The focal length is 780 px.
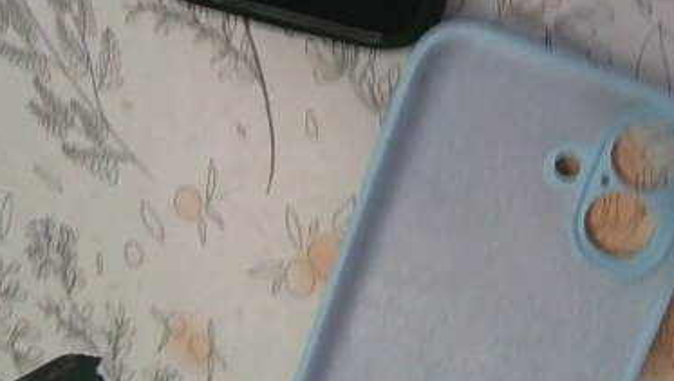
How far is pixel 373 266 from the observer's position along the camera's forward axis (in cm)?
20.4

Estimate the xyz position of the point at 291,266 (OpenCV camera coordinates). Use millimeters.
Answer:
(-11, 20, 213)

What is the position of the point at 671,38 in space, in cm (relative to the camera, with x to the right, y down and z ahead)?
(7.7, -3.5, 16.8)

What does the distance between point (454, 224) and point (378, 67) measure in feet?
0.144

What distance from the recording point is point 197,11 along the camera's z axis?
21.0 centimetres

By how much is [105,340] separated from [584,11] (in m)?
0.161

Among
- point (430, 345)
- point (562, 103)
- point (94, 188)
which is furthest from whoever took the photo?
point (94, 188)

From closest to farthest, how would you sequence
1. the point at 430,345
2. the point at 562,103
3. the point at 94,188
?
the point at 562,103 → the point at 430,345 → the point at 94,188

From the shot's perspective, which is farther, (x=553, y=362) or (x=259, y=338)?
(x=259, y=338)

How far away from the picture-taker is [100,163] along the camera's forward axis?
9.00 inches

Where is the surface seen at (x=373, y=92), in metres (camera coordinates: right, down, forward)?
(0.010, -0.025, 0.196)

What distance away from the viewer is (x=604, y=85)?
175mm

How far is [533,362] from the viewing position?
0.632ft

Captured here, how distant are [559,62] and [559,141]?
0.019 meters

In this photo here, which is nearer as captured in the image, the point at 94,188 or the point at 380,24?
the point at 380,24

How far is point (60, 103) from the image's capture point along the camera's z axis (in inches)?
9.05

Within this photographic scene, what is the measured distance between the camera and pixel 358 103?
7.80 inches

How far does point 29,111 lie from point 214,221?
0.207ft

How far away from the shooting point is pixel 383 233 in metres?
0.202

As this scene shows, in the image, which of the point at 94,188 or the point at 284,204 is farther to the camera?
the point at 94,188

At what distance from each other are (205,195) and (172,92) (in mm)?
29

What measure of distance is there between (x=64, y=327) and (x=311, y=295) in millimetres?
77

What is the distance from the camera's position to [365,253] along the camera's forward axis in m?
0.204
